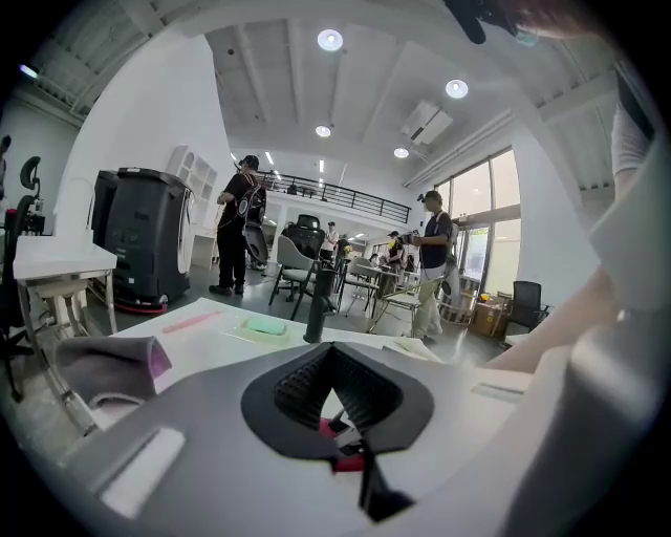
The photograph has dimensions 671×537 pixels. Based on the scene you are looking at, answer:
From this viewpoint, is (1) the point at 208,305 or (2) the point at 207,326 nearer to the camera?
(2) the point at 207,326

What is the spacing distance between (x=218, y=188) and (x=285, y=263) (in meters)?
2.76

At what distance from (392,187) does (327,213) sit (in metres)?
3.11

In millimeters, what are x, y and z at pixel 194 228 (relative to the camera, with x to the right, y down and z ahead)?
(-2017, -548, 1906)

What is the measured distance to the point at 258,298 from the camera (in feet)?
5.93

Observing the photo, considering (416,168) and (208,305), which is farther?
(416,168)

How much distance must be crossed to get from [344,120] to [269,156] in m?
3.62

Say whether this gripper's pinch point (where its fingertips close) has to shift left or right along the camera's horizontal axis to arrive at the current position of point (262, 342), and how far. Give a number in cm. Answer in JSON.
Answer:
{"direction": "left", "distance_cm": 15.2}

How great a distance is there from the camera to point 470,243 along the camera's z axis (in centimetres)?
349.8

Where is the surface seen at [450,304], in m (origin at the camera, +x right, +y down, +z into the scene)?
(2.210, 0.734, 2.443)

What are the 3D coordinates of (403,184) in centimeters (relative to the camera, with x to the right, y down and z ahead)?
(319.4, -351.8, 608.4)

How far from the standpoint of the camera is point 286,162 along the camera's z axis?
627.0cm

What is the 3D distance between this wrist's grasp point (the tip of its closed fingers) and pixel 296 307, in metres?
1.42

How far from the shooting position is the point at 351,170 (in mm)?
6043

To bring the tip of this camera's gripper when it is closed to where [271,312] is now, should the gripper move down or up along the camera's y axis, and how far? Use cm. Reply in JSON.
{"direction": "down", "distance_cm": 43.0}

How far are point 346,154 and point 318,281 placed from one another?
6.99 meters

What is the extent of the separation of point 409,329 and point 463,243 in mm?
3665

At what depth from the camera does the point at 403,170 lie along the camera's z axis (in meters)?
5.83

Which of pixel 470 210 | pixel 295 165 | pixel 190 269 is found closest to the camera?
pixel 190 269

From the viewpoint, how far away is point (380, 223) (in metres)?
6.02

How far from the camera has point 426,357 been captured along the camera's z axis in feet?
1.10

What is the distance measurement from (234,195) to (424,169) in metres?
6.20

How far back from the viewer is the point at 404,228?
237.80 inches

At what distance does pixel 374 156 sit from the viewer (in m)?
5.67

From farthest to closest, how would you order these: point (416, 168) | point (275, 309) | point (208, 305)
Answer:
point (416, 168)
point (275, 309)
point (208, 305)

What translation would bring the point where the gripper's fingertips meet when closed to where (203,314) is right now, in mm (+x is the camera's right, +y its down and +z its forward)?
(-320, 70, 213)

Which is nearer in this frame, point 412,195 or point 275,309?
point 275,309
